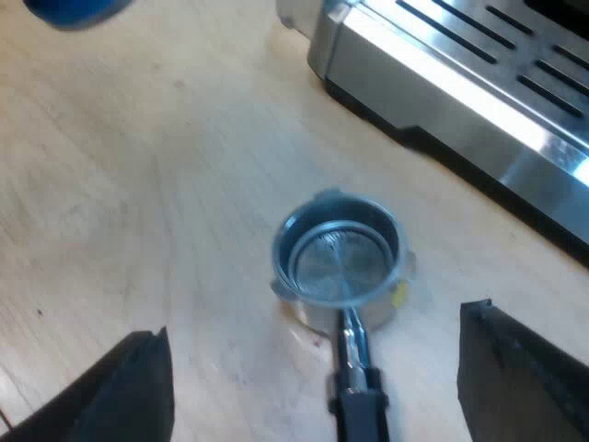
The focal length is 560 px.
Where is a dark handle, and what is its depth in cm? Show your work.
Location: (359, 412)
Edges: (336, 418), (385, 415)
Size in pixels = √((385 - 336)² + (418 - 415)²) = 49 px
Physical size ≈ 2.0 cm
Distance from the camera = focal length · physical size / size in pixels = 560 · 2.0 / 49 = 22.9 cm
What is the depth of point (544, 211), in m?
0.270
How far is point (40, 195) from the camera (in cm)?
30.5
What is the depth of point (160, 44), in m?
0.366
